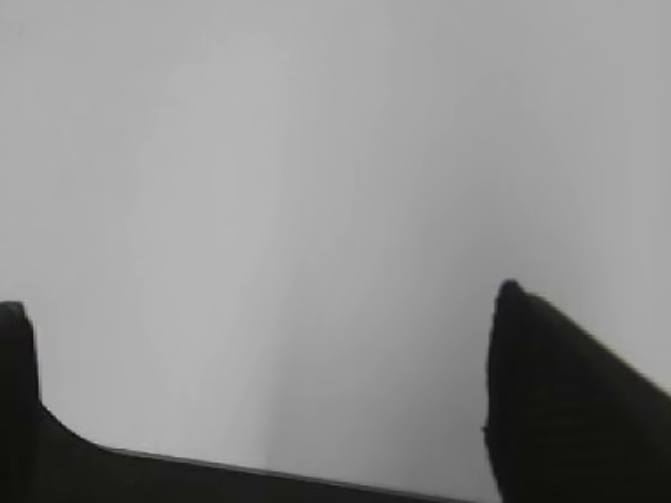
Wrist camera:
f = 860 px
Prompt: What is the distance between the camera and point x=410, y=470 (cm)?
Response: 36.3 cm.

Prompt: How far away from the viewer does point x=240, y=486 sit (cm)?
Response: 43.2 cm.

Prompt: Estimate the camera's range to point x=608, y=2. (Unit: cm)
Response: 44.5 cm.

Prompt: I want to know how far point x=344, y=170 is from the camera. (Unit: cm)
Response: 40.8 cm.

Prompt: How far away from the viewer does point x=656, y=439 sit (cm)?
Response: 8.7 cm.

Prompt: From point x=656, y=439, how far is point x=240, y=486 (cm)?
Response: 36.7 cm.

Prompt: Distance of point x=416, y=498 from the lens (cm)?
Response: 37.8 cm.

